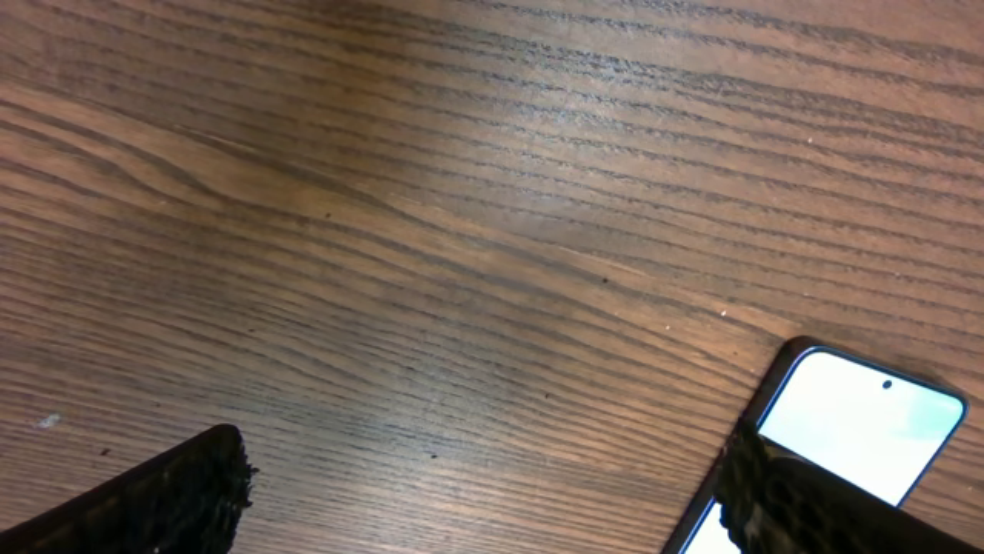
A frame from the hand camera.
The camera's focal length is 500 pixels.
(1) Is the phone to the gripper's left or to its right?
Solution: right
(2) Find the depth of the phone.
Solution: 17.6 centimetres
